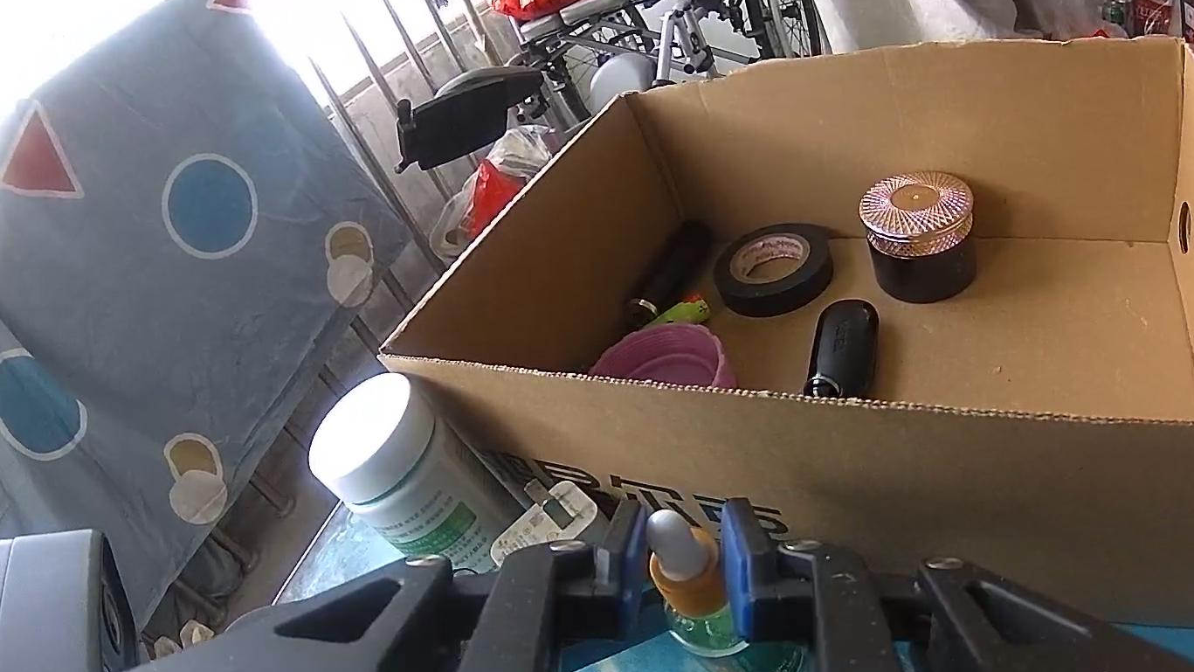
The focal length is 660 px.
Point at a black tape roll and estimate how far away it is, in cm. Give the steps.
Position in the image: (804, 245)
Endpoints: (715, 278), (831, 262)
Apparent span = √((831 - 715)² + (278 - 262)²) = 117 px
Real span ≈ 6.6 cm
Distance = focal length × real span / apparent span = 660 × 6.6 / 117 = 37.2 cm
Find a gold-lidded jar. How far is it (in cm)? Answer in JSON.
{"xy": [915, 217], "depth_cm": 29.4}
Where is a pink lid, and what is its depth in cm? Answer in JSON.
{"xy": [672, 355], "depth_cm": 33.5}
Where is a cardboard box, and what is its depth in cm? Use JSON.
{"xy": [1183, 438], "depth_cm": 10.7}
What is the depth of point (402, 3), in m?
1.524
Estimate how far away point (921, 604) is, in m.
0.082
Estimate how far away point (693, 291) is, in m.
0.390
